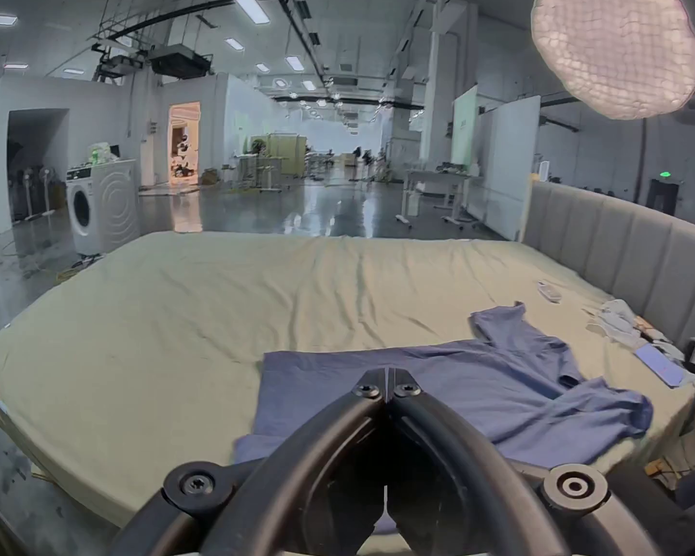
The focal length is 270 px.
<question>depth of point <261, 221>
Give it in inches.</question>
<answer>approx. 137.3 in</answer>
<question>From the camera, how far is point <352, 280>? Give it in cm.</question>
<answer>approx. 82.6 cm</answer>
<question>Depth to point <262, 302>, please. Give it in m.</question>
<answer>approx. 0.686 m</answer>
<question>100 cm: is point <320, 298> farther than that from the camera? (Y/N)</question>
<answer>N</answer>
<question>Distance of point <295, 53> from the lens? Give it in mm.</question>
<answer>approx. 5744 mm</answer>
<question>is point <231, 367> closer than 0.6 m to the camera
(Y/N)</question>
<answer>Y</answer>
